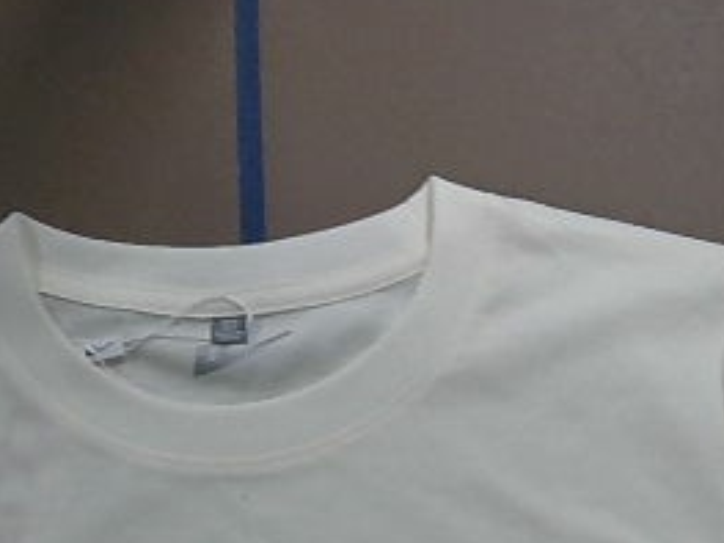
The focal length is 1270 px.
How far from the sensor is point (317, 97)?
0.51 meters

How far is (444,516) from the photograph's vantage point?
1.517 ft

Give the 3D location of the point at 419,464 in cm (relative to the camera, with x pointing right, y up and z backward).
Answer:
(2.1, -7.0, -46.8)

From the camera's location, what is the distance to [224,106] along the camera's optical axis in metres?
0.51

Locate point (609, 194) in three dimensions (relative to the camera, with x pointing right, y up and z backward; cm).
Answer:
(9.5, 3.0, -49.4)

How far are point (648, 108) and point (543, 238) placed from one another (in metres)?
0.07

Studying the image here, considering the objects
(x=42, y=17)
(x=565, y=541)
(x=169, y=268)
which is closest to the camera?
(x=565, y=541)

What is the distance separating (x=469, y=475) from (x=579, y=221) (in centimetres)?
10.6

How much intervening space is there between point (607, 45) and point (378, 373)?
161mm

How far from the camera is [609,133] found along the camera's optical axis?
50.0cm

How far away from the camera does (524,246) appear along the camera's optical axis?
48.8 centimetres

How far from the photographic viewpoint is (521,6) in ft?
1.69

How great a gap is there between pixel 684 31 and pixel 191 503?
266mm

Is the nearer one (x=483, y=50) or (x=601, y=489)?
(x=601, y=489)

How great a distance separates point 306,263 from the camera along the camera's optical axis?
1.610ft

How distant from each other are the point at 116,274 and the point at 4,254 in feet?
0.15

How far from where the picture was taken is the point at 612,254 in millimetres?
486

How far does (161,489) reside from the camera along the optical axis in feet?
1.54

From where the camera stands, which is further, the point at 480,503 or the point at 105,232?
the point at 105,232

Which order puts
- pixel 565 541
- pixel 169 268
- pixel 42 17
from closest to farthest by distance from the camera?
pixel 565 541
pixel 169 268
pixel 42 17

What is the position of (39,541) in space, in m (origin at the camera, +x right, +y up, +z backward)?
(-0.118, -0.099, -0.465)

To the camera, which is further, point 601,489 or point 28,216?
point 28,216

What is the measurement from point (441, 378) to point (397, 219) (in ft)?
0.21
